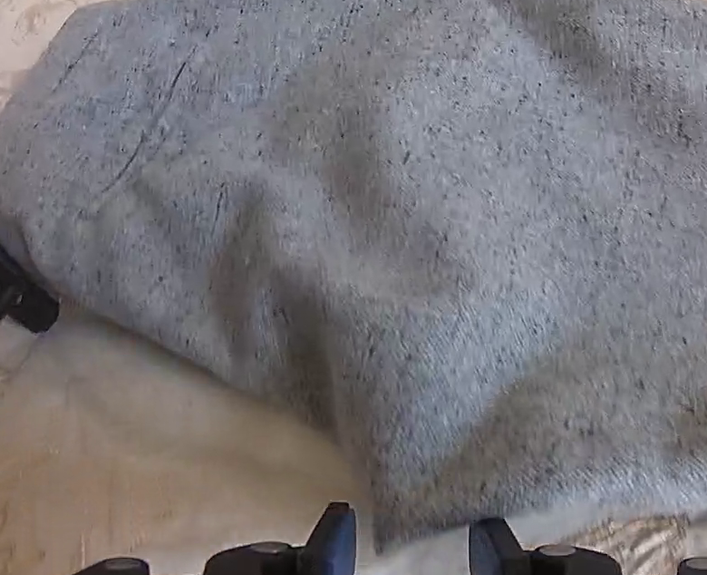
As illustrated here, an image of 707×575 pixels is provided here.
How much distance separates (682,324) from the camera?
16.2cm

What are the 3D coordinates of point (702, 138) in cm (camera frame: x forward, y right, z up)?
(19.4, 11.2, 5.1)

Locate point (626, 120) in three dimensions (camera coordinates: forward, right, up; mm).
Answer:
(206, 89, 57)

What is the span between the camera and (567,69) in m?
0.220

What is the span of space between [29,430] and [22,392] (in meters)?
0.017

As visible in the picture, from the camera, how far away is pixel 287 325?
0.183m

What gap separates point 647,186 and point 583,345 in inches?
2.42

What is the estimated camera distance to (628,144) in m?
0.200

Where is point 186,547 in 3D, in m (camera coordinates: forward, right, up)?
(0.161, -0.044, -0.066)

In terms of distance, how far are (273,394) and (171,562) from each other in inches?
2.12

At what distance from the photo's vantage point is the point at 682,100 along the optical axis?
201mm

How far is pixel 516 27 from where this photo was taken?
9.14 inches

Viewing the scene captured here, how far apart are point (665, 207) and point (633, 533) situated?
97mm

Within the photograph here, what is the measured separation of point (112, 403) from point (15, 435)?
0.129 ft

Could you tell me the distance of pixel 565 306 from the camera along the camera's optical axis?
0.563 ft

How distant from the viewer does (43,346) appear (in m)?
0.217

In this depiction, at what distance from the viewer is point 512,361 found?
0.537 ft
